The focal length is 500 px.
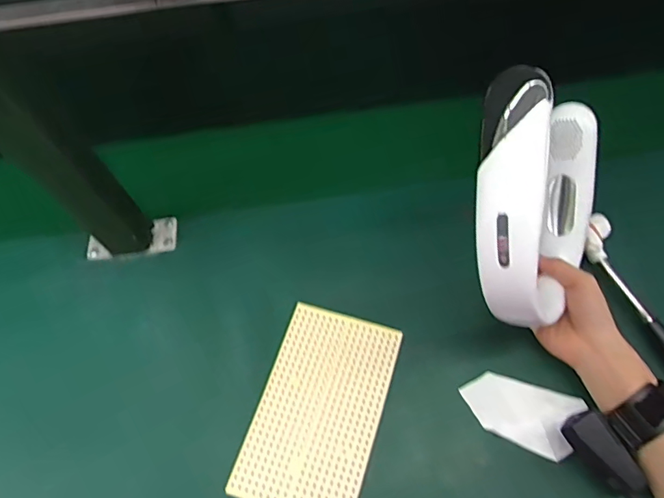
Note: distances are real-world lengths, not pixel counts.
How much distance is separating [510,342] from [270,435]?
24.8 centimetres

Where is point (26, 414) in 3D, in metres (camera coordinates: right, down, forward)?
(-0.287, 0.156, 0.496)

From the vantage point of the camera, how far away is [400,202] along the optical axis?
2.135ft

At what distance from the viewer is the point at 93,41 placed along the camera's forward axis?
0.676m

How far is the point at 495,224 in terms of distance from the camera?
372 mm

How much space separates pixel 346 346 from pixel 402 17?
376 mm

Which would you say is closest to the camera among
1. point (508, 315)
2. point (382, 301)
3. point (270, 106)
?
point (508, 315)

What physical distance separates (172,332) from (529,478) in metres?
0.368

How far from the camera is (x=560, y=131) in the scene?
1.538 feet

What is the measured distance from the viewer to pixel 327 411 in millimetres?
488

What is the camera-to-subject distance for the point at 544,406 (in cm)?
46.2

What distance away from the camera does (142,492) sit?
1.504 ft

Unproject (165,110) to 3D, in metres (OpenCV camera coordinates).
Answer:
(-0.230, -0.192, 0.715)

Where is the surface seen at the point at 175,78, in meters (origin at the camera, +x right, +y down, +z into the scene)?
(-0.213, -0.234, 0.706)

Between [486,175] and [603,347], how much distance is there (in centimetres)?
19.7

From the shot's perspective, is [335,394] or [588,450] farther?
[335,394]

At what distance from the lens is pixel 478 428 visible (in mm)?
464

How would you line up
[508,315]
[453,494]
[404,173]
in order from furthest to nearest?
[404,173], [453,494], [508,315]

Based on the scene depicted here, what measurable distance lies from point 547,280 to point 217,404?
1.098 ft

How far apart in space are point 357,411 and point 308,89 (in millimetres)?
418

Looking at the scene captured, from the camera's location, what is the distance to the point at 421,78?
0.583 meters

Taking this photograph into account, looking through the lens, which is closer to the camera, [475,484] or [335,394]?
[475,484]

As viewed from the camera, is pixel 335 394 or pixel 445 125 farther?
pixel 445 125
